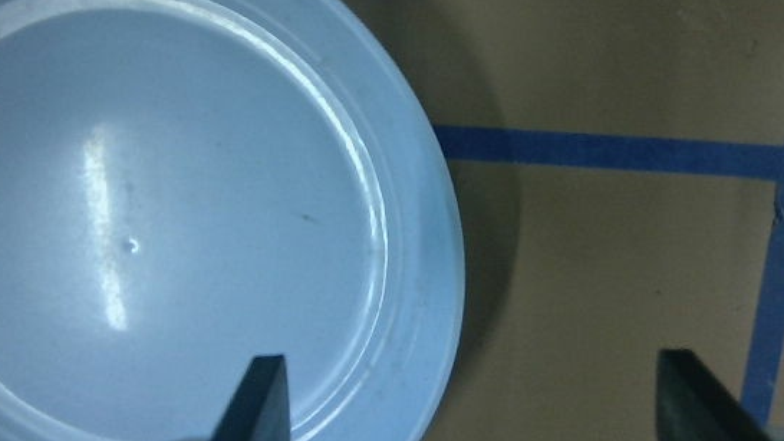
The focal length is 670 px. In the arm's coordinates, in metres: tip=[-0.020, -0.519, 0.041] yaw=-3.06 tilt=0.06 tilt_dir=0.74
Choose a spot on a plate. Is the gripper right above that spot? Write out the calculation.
Plate: at (204, 186)
Where the gripper would land: (466, 333)
Offset right in the image ≈ -0.075 m
Offset up in the image ≈ 0.038 m
Image right, in the arm's axes = (cos(yaw), sin(yaw)) = (cos(-3.06), sin(-3.06)) = (-0.997, -0.082)
Image up, in the arm's axes = (-sin(yaw), cos(yaw)) = (0.082, -0.997)
Move = offset right · image right + offset up · image up = -0.075 · (-0.997, -0.082) + 0.038 · (0.082, -0.997) = (0.078, -0.032) m
New position = tip + move = (-0.020, -0.519) + (0.078, -0.032) = (0.058, -0.551) m
Length of the move = √(0.078² + (-0.032)²) = 0.084 m
Lined up (within 0.02 m)? 0.084 ≥ 0.02, so no
